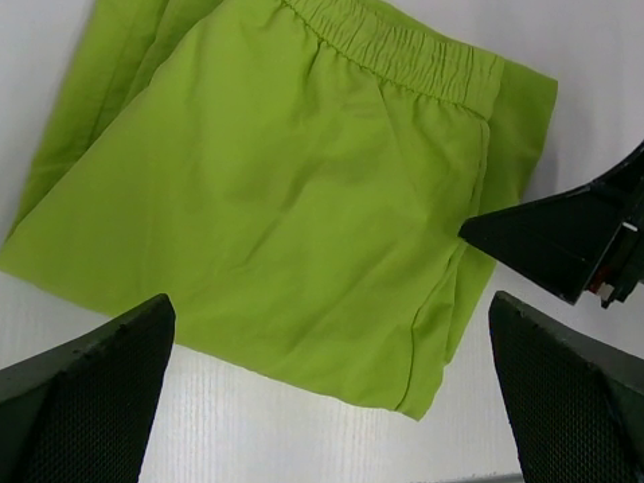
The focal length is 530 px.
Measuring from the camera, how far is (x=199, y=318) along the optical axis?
0.310m

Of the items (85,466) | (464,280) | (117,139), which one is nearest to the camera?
(85,466)

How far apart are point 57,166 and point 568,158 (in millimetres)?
386

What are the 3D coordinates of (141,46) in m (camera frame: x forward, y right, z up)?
(0.327, -0.114, 0.124)

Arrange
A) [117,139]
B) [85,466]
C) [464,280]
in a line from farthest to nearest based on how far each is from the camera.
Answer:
[464,280], [117,139], [85,466]

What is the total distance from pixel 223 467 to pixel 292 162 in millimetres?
203

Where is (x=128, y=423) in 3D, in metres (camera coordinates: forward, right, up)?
(0.116, -0.043, -0.040)

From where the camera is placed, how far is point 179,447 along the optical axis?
1.075 feet

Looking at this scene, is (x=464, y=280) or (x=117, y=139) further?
(x=464, y=280)

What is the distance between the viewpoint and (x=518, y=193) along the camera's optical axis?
1.291 feet

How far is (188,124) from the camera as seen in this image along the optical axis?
12.12 inches

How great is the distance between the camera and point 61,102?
0.311 metres

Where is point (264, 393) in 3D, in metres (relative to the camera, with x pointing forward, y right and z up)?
(0.345, -0.038, -0.101)

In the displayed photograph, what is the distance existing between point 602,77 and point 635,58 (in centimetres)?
4.5

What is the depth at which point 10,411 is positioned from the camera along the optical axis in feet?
0.247

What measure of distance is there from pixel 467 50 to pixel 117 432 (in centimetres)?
35.7

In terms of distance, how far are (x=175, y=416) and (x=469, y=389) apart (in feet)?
0.708

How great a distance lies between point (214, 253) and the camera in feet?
1.019

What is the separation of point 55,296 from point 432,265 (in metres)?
0.240

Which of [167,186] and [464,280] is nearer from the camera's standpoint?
[167,186]

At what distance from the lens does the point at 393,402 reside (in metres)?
0.348

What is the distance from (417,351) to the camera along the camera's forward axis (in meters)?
0.352
